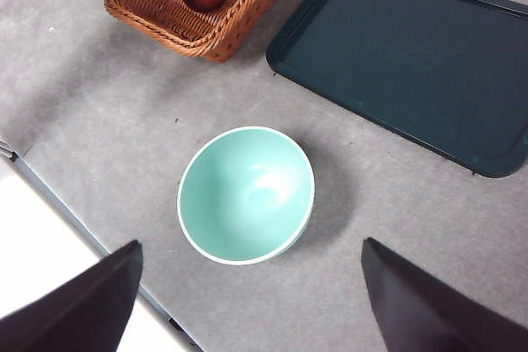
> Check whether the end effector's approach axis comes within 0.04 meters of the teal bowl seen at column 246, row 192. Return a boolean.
False
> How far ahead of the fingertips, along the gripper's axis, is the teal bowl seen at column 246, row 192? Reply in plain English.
Depth-wise, along the approach, the teal bowl seen at column 246, row 192 lies in front of the fingers by 244 millimeters.
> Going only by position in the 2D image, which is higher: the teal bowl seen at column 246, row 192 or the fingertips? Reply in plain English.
The teal bowl seen at column 246, row 192 is higher in the 2D image.
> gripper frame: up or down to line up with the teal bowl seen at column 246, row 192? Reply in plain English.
To aim directly at the teal bowl seen at column 246, row 192, the end effector must shift, in its own frame, down.
